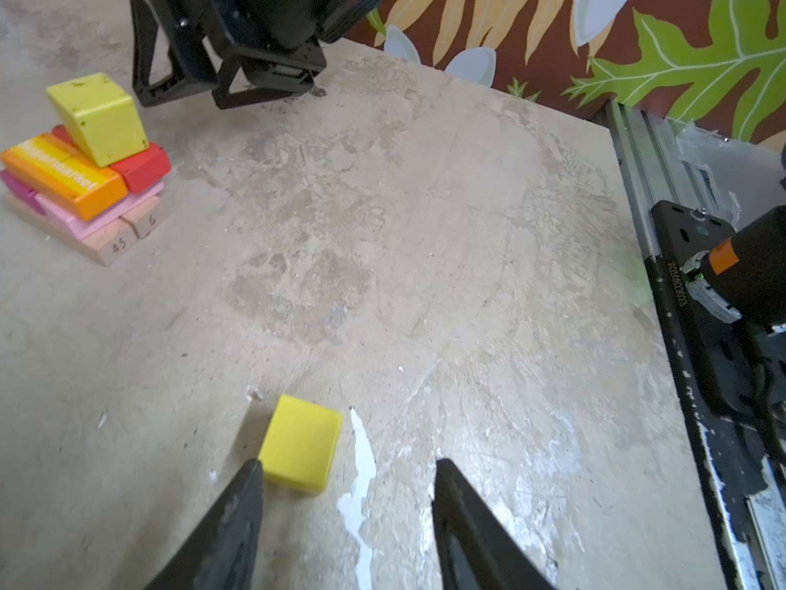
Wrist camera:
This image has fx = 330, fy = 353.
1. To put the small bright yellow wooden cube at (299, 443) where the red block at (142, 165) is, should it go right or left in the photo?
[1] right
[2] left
[2] left
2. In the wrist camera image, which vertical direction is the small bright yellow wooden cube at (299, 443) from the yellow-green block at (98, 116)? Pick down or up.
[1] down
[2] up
[1] down
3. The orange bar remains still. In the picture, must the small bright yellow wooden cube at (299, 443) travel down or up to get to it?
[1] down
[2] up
[2] up
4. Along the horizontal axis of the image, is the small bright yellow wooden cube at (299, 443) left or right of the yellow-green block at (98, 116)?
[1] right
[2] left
[1] right
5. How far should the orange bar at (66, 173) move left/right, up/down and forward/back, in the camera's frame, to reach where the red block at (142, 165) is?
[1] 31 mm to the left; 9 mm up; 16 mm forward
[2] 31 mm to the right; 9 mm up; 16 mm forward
[2] 31 mm to the right; 9 mm up; 16 mm forward
